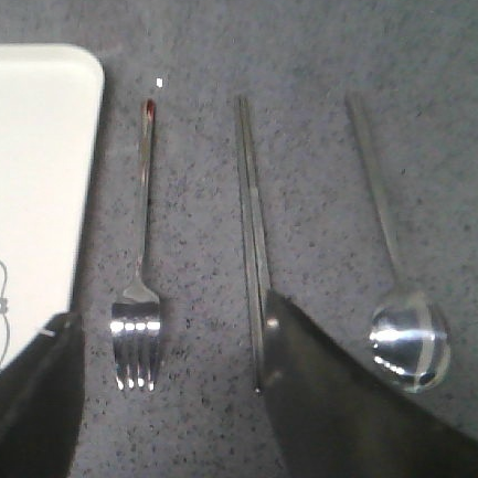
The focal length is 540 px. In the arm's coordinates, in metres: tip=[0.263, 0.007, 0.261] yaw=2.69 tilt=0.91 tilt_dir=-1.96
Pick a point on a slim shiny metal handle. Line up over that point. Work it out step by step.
Slim shiny metal handle: pixel (359, 116)
Spot straight below the gripper: (211, 449)
Offset right in the image ≈ 0.102 m
Offset up in the image ≈ 0.185 m
Image right, in the arm's axes = (cos(yaw), sin(yaw)) = (cos(2.69), sin(2.69)) = (-0.900, 0.436)
Image up, in the arm's axes = (-sin(yaw), cos(yaw)) = (-0.436, -0.900)
Move = offset right * image right + offset up * image up = 0.102 * (-0.900, 0.436) + 0.185 * (-0.436, -0.900) = (-0.172, -0.122) m
New position = tip + move = (0.263, 0.007) + (-0.172, -0.122) = (0.091, -0.115) m
Length of the move = sqrt((-0.172)^2 + (-0.122)^2) = 0.211 m
Lined up before moving (within 0.02 m)? 0.211 >= 0.02, so no
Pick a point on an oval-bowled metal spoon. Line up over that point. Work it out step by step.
Oval-bowled metal spoon: pixel (410, 346)
Spot straight below the gripper: (211, 449)
Offset right in the image ≈ 0.097 m
Offset up in the image ≈ 0.043 m
Image right, in the arm's axes = (cos(yaw), sin(yaw)) = (cos(2.69), sin(2.69)) = (-0.900, 0.436)
Image up, in the arm's axes = (-sin(yaw), cos(yaw)) = (-0.436, -0.900)
Move = offset right * image right + offset up * image up = 0.097 * (-0.900, 0.436) + 0.043 * (-0.436, -0.900) = (-0.106, 0.004) m
New position = tip + move = (0.263, 0.007) + (-0.106, 0.004) = (0.157, 0.011) m
Length of the move = sqrt((-0.106)^2 + 0.004^2) = 0.106 m
Lined up before moving (within 0.02 m)? 0.106 >= 0.02, so no
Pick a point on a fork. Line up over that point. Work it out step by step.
Fork: pixel (136, 324)
Spot straight below the gripper: (211, 449)
Offset right in the image ≈ -0.033 m
Offset up in the image ≈ 0.057 m
Image right, in the arm's axes = (cos(yaw), sin(yaw)) = (cos(2.69), sin(2.69)) = (-0.900, 0.436)
Image up, in the arm's axes = (-sin(yaw), cos(yaw)) = (-0.436, -0.900)
Move = offset right * image right + offset up * image up = -0.033 * (-0.900, 0.436) + 0.057 * (-0.436, -0.900) = (0.005, -0.066) m
New position = tip + move = (0.263, 0.007) + (0.005, -0.066) = (0.268, -0.059) m
Length of the move = sqrt(0.005^2 + (-0.066)^2) = 0.066 m
Lined up before moving (within 0.02 m)? 0.066 >= 0.02, so no
